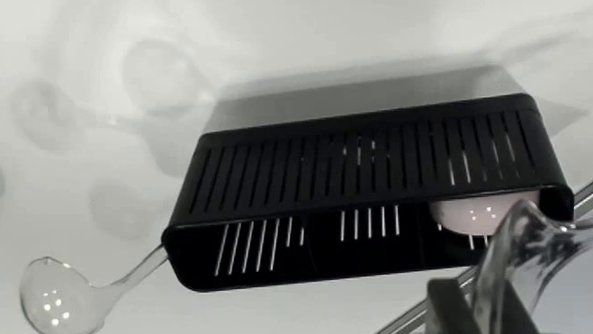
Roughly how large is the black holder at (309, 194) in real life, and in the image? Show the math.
Real span ≈ 23.7 cm
Edge pixels: (171, 220), (560, 171)
Apparent span = √((560 − 171)² + (220 − 171)²) = 392 px
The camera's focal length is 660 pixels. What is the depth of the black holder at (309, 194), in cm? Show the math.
Distance from the camera = focal length × real span ÷ apparent span = 660 × 23.7 ÷ 392 = 39.9 cm
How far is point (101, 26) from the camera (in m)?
0.45
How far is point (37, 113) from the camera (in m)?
0.49
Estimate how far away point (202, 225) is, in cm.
40.4
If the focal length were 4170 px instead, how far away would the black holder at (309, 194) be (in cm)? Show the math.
Distance from the camera = focal length × real span ÷ apparent span = 4170 × 23.7 ÷ 392 = 252.1 cm
